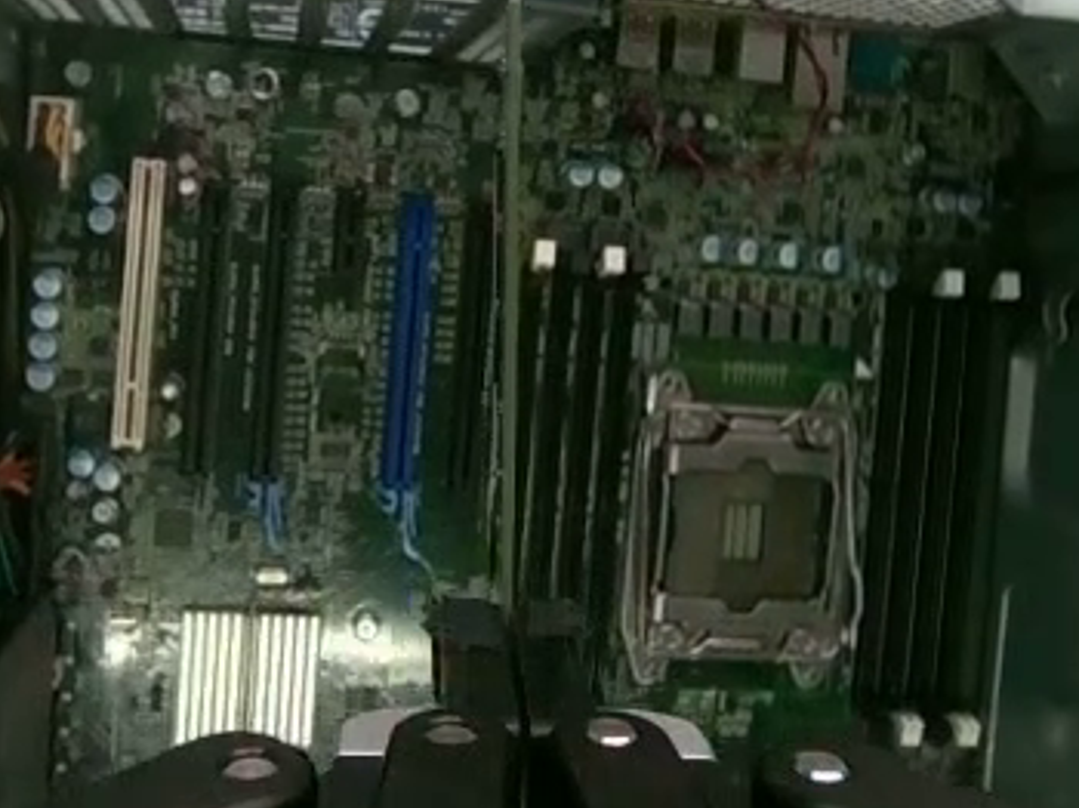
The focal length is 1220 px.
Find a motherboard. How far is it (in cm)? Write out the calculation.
Location: (343, 405)
Opposite edges: (30, 402), (877, 365)
Span in the image = √((877 − 30)² + (402 − 365)²) = 848 px
True span ≈ 27.2 cm
Distance = focal length × true span / span in the image = 1220 × 27.2 / 848 = 39.1 cm
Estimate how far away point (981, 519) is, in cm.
41.0
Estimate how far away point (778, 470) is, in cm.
39.3
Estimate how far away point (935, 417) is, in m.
0.407
